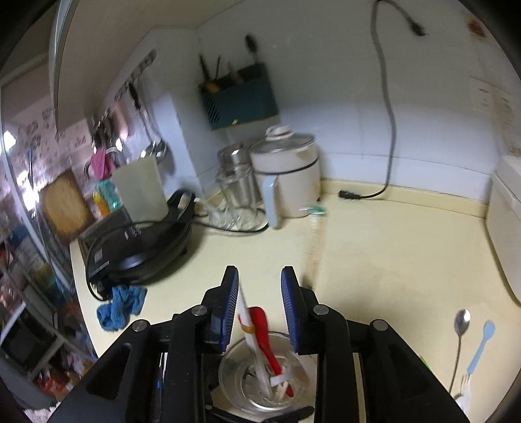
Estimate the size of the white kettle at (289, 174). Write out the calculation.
Physical size ≈ 23.3 cm
Opposite edges: (276, 125), (301, 217)
Apparent size = √((301 − 276)² + (217 − 125)²) = 95 px
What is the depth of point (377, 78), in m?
0.313
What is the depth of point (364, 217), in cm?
43.8
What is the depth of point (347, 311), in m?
0.262
